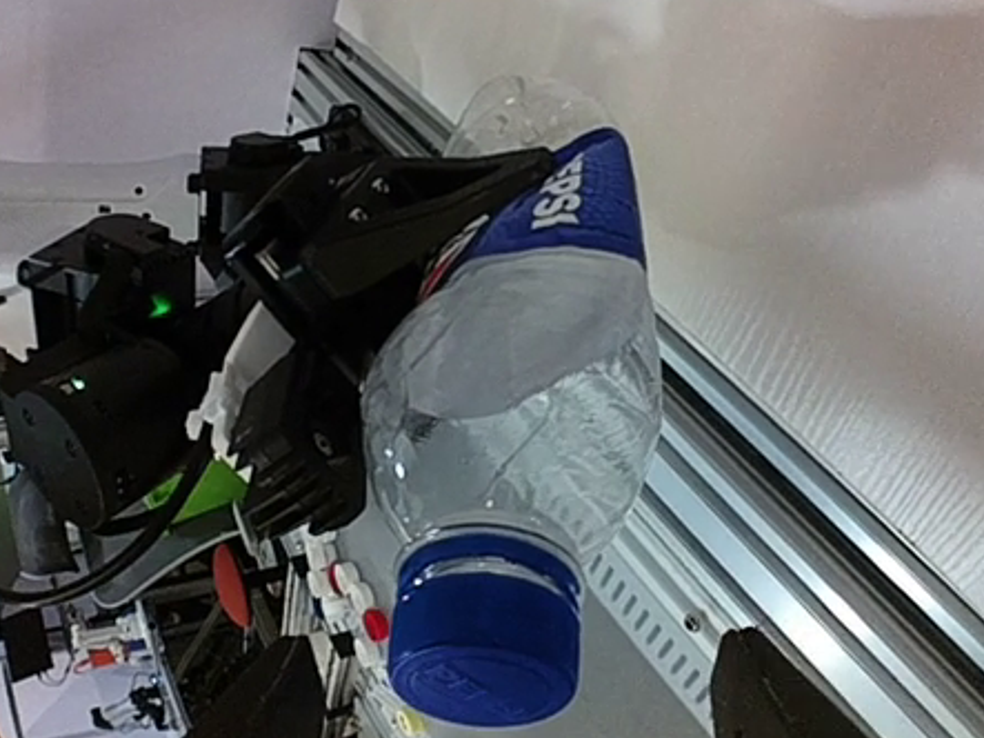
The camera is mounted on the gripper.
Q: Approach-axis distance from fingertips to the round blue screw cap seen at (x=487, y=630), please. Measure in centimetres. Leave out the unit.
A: 1.1
